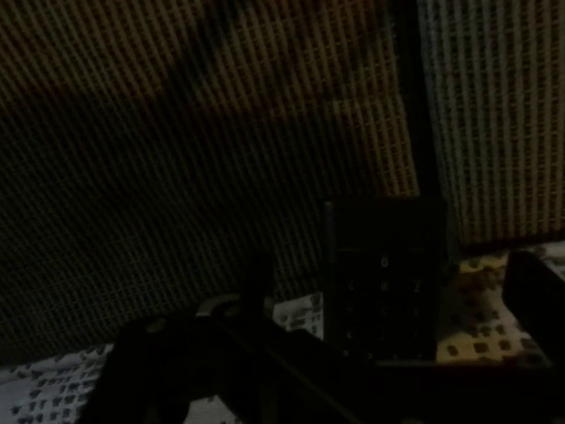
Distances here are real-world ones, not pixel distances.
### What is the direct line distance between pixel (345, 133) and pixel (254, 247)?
0.082 metres

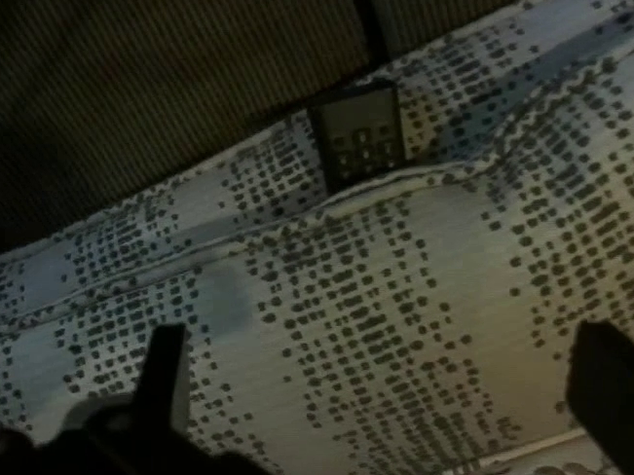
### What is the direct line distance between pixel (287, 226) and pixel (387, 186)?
0.053 metres

